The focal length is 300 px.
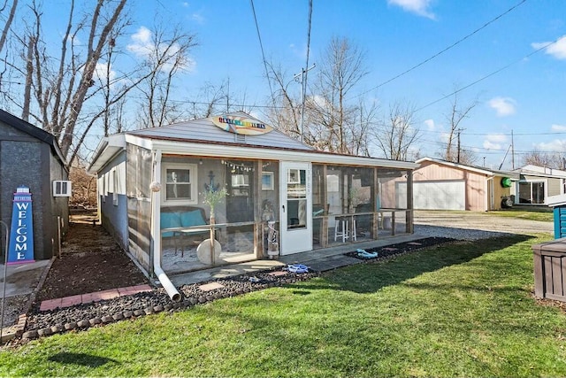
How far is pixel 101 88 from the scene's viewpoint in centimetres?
1808

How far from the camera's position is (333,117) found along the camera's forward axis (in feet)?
68.9

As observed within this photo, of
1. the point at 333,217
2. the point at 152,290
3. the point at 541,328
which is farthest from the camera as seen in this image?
the point at 333,217

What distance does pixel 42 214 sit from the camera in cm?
595

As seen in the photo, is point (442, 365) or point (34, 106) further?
point (34, 106)

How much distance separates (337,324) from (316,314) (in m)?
0.32

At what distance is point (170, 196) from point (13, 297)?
3.76 m

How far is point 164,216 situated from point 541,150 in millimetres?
61187

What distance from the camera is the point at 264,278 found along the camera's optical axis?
188 inches

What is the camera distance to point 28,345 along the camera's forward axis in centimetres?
275

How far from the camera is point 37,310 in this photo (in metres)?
3.51

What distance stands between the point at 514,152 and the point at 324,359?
164 ft

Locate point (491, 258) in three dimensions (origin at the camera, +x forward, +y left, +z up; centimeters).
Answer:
(627, -433, -143)

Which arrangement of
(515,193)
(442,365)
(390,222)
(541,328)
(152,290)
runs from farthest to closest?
(515,193)
(390,222)
(152,290)
(541,328)
(442,365)

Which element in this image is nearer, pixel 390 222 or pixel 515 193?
pixel 390 222

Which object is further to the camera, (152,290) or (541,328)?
(152,290)

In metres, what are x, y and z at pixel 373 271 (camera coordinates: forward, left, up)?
(5.21, -1.57, -1.42)

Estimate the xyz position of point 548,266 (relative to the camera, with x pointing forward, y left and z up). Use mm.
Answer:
(3979, -3506, -1015)

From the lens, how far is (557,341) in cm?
282

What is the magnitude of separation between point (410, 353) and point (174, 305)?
263cm

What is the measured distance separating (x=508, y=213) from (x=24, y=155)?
21.0 m

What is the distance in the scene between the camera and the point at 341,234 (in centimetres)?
767

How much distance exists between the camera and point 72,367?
7.86ft
